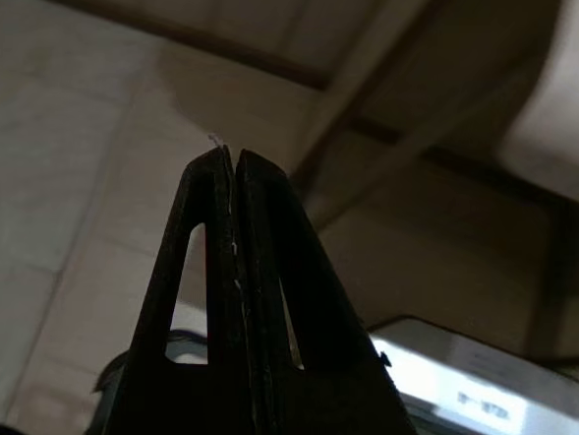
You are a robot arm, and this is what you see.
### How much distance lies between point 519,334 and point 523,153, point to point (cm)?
85.9cm.

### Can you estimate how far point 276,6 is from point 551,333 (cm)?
67.8cm.

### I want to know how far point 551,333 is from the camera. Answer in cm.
111.5cm.

